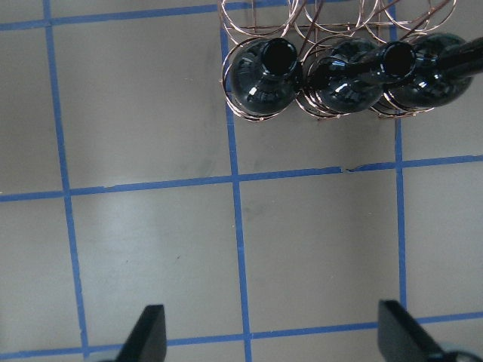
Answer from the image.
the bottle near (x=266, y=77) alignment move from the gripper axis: right 4 mm and up 125 mm
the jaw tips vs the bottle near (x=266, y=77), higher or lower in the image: lower
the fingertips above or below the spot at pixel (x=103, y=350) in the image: above
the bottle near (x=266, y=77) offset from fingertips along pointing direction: 103 mm
